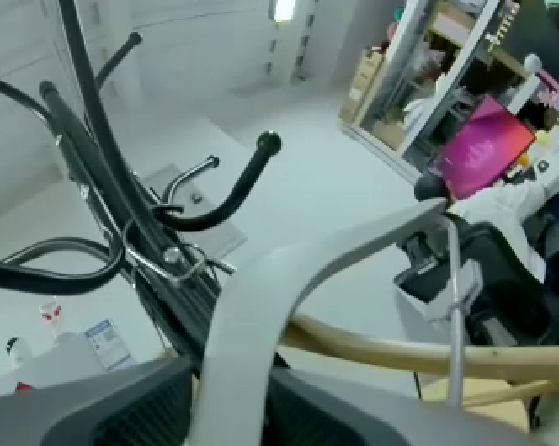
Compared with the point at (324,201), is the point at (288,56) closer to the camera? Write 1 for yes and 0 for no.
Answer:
0
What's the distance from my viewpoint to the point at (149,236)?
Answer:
roughly 0.5 ft
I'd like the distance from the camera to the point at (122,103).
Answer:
roughly 4.7 ft
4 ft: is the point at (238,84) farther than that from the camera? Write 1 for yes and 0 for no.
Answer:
1
